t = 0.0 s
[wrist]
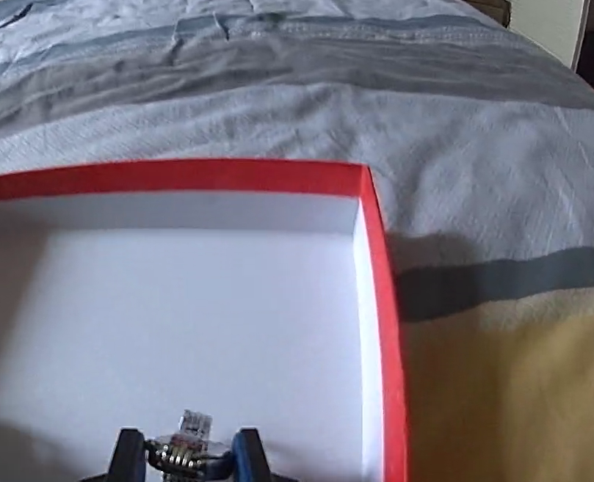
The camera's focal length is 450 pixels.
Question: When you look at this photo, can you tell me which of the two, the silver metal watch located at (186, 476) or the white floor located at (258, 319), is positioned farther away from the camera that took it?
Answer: The white floor

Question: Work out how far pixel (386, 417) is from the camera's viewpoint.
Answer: Around 12.0 cm

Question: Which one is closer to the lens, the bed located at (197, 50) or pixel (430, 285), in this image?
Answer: Pixel (430, 285)

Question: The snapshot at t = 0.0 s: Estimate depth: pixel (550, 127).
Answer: Around 31.4 cm

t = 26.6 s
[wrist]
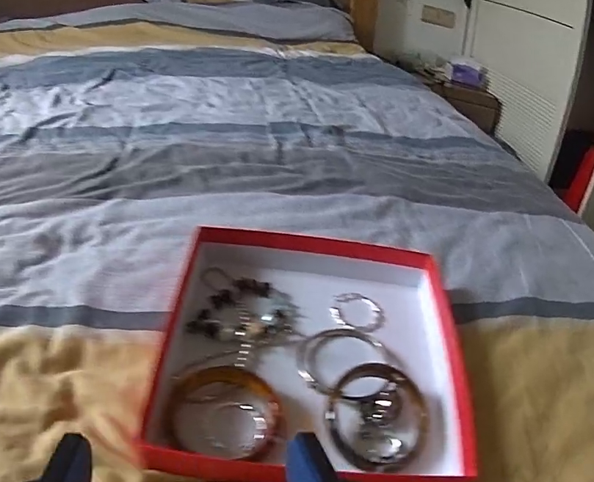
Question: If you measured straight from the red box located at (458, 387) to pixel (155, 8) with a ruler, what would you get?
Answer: Around 157.4 cm

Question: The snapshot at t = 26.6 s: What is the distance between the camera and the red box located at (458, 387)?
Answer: Around 28.7 cm

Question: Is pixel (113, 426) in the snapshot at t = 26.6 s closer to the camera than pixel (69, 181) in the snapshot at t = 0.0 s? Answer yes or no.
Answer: No

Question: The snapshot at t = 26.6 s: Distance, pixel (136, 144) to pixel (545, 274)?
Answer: Around 55.8 cm

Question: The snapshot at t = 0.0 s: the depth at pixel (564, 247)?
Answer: Around 20.2 cm

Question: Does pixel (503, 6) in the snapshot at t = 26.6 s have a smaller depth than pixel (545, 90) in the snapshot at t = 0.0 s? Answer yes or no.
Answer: No

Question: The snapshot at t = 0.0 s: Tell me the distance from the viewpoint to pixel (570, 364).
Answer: Around 15.5 cm

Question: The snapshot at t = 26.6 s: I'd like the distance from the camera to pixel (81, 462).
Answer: Around 9.0 cm

